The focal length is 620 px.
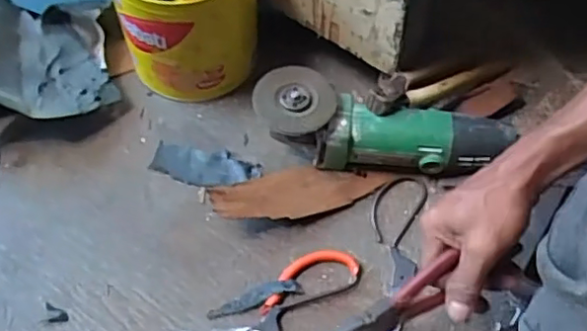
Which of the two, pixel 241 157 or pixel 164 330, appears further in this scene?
pixel 241 157

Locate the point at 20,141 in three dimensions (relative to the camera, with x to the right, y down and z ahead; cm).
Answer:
(-29.5, -2.6, 67.5)

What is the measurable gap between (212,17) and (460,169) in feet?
0.964

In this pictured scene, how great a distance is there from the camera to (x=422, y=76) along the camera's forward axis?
66.3 centimetres

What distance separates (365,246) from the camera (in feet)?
2.027

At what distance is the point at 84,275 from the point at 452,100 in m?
0.430

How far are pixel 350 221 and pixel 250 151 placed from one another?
13.4cm

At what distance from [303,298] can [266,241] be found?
0.072 meters

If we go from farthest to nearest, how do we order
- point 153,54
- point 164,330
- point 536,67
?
point 536,67 → point 153,54 → point 164,330

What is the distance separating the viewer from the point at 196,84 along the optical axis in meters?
0.682

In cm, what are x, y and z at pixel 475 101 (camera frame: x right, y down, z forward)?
(20.1, -7.1, 68.6)

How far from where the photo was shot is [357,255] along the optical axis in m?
0.612

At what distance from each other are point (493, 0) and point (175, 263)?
558mm

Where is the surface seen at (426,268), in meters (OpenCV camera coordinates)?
(0.107, 0.082, 0.498)

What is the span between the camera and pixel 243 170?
0.658m

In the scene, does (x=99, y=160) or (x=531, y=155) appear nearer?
(x=531, y=155)

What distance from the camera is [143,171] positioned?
662 millimetres

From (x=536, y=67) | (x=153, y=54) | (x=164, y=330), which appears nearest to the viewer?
(x=164, y=330)

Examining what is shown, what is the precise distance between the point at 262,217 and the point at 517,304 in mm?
256

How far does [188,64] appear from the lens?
65.5 centimetres

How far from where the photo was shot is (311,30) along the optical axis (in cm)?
69.0

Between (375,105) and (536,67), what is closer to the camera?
(375,105)

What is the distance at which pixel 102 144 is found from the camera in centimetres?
68.2
